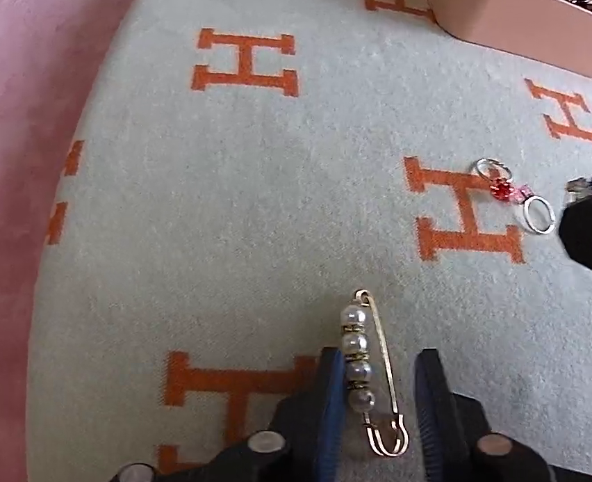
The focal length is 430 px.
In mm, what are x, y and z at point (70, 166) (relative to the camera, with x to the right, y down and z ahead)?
(-90, -29, 150)

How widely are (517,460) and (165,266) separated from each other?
0.115m

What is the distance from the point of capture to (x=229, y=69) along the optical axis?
0.177 m

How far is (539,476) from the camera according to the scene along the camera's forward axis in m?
0.058

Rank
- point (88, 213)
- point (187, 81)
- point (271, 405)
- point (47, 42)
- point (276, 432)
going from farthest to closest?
point (47, 42)
point (187, 81)
point (88, 213)
point (271, 405)
point (276, 432)

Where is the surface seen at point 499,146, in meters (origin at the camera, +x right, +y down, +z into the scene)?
(0.091, -0.044, 0.176)

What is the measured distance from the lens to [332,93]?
17.6 centimetres

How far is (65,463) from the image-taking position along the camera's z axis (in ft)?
0.346

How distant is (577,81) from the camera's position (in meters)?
0.214

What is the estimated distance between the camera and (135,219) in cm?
14.2

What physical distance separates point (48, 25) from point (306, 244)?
0.425 m

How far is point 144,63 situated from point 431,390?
175 mm

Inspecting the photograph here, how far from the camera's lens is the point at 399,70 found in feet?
0.620

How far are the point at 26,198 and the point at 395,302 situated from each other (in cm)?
28.9

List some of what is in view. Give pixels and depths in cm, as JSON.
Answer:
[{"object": "gold pearl pin", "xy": [370, 382], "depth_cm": 12.6}]

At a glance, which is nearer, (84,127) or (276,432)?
(276,432)

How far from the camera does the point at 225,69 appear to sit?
177mm

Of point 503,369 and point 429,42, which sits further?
point 429,42
